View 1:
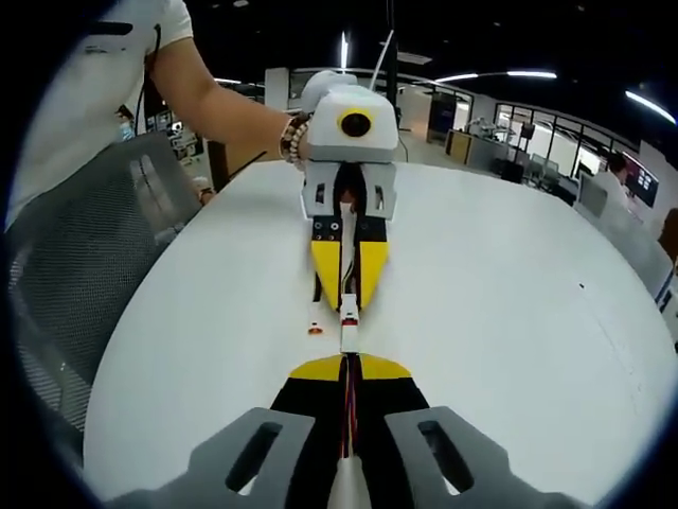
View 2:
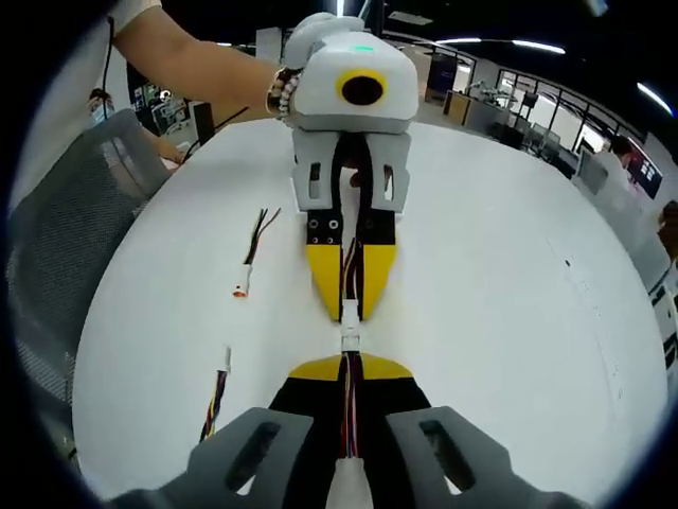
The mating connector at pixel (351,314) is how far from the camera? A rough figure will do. 14 cm
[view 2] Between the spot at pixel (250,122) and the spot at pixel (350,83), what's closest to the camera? the spot at pixel (350,83)
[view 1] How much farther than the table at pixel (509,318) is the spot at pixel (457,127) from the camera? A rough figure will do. 453 cm
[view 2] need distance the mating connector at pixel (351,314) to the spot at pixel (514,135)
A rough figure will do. 495 cm
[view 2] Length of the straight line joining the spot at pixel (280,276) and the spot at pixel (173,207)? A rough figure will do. 20 cm
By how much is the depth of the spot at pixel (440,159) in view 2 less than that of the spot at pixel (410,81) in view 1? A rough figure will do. 383 cm
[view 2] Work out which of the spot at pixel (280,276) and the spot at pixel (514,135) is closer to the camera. the spot at pixel (280,276)
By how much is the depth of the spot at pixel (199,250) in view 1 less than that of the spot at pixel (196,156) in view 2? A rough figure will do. 10 cm
